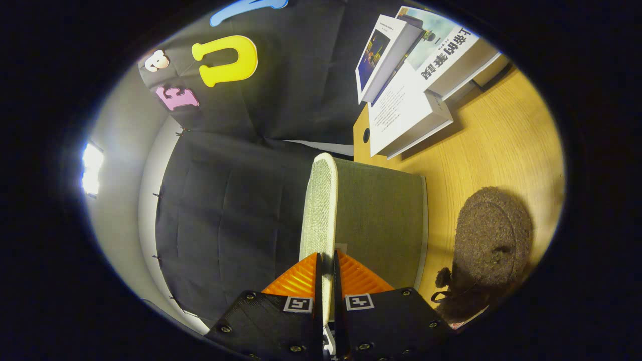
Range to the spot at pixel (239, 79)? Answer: 48.0 cm.
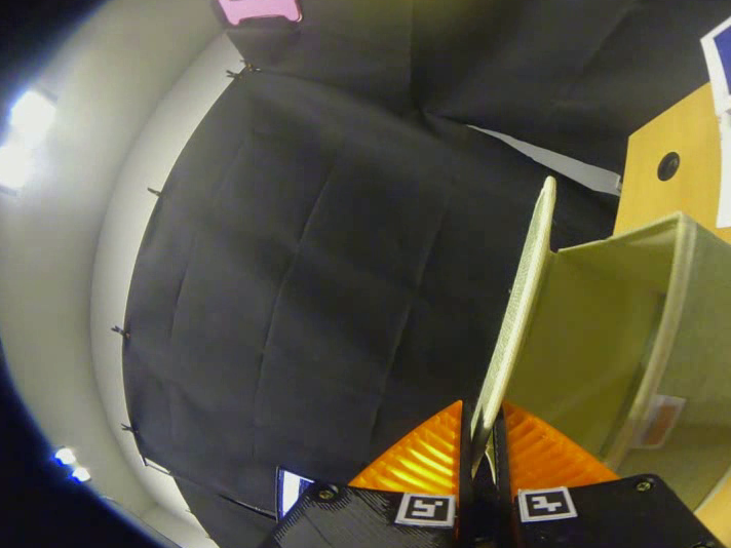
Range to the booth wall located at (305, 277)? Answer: 98.8 cm.
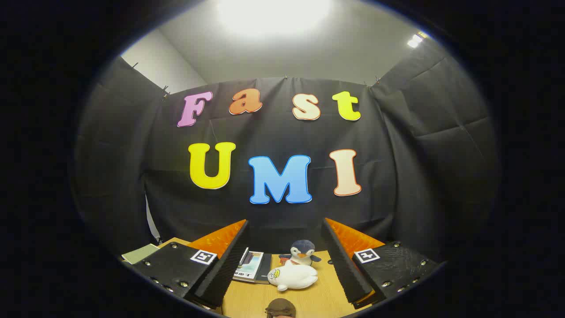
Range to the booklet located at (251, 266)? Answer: 45.7 cm.
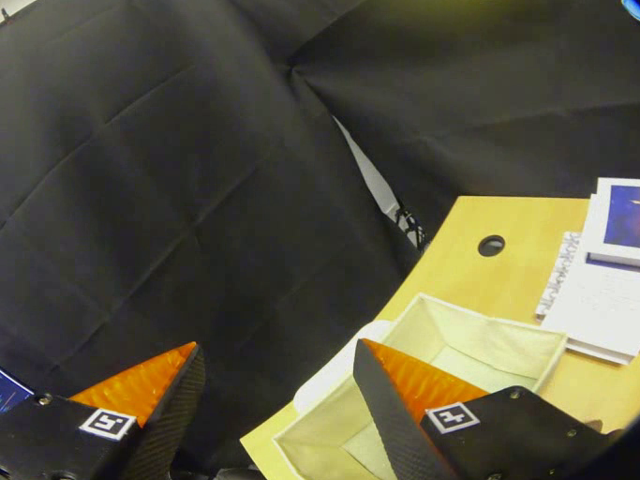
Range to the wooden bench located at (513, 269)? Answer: 47.0 cm.
